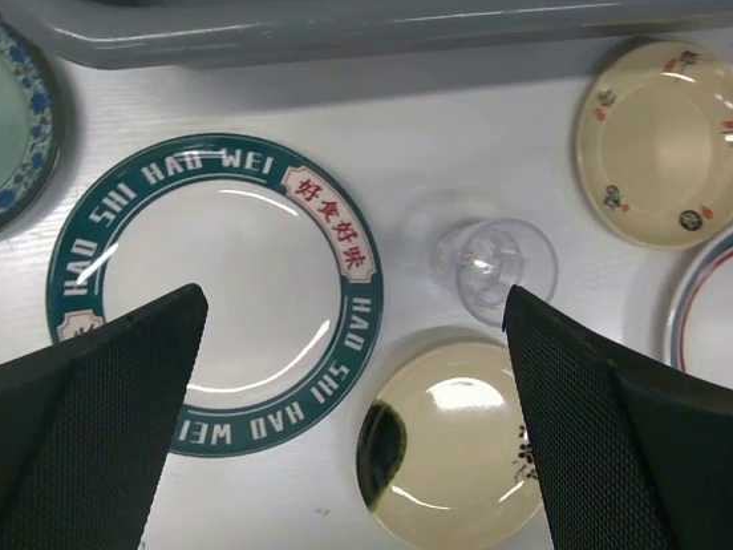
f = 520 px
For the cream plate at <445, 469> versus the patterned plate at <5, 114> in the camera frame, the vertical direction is down.
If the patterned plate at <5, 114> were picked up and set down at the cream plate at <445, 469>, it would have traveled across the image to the right.
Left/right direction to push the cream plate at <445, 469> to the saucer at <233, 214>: left.
